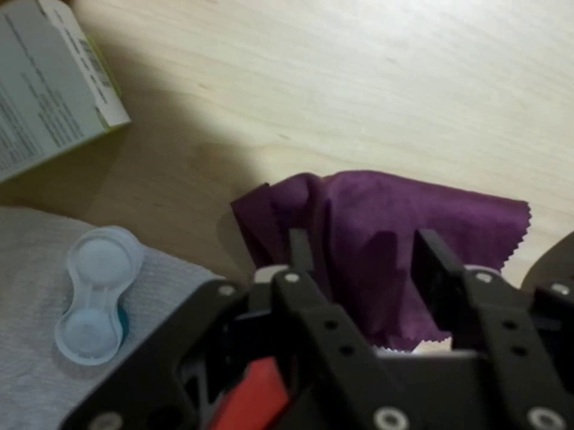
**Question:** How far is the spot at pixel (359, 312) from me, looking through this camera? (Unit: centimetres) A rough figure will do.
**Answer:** 20cm

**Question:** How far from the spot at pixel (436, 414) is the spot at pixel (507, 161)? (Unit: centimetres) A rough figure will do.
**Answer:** 16cm

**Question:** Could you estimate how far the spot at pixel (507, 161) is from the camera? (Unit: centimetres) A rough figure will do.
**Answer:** 20cm

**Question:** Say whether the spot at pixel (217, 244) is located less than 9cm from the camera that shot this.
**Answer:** no

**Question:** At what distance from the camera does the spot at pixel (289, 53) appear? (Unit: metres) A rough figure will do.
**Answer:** 0.19m

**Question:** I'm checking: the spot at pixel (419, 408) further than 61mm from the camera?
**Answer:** yes

